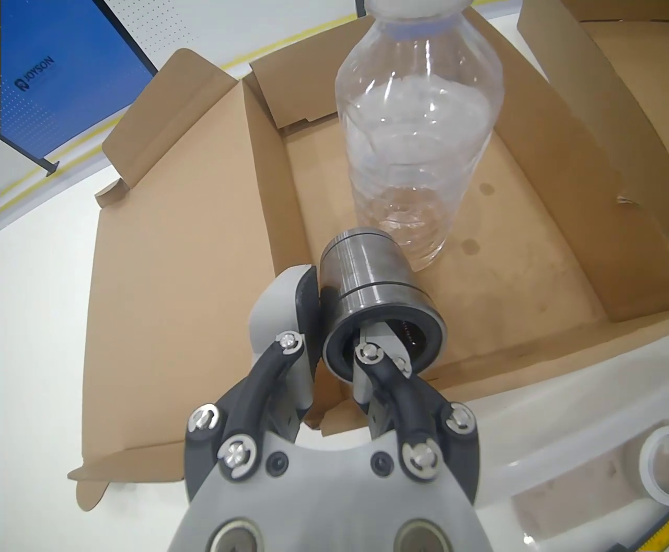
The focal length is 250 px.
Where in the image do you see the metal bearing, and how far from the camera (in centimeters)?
[377, 283], 10.7 centimeters

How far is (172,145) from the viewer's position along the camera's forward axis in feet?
0.893

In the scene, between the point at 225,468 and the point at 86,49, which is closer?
the point at 225,468

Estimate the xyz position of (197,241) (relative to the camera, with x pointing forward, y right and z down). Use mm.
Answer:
(214, -113, -38)

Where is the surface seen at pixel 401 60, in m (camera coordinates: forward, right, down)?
(0.073, 0.022, -0.069)

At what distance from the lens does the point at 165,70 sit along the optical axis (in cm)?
21.8

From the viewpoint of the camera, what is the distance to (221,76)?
0.737 ft

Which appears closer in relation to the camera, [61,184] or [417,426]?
[417,426]

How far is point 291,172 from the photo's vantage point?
264 millimetres

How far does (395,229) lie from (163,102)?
0.890ft

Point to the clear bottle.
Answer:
(417,130)

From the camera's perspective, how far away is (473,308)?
188 mm

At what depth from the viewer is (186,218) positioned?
0.760 ft

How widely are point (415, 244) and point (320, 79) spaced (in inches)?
8.09

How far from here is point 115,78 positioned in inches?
62.88

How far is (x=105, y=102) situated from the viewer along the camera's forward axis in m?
1.730

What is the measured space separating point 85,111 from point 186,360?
2.739 meters

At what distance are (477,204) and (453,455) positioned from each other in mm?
208

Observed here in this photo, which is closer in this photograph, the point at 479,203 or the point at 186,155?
the point at 479,203
